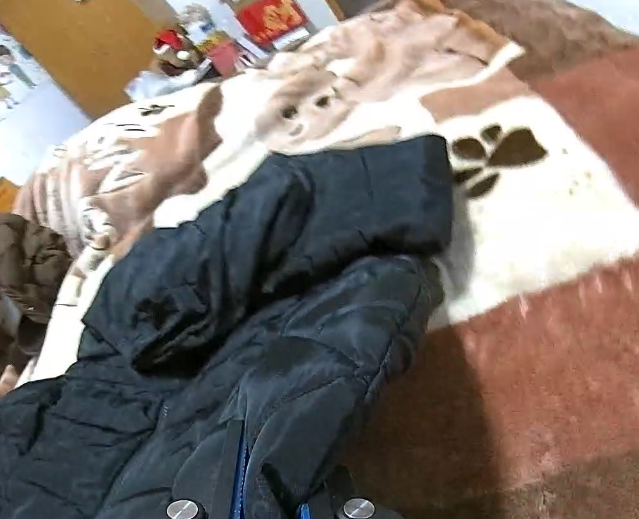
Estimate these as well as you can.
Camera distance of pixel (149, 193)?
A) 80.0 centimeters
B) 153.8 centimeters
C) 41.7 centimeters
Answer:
A
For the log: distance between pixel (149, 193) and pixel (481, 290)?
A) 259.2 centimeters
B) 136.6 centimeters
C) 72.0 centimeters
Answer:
C
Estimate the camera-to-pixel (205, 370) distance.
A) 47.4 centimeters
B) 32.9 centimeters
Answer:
B
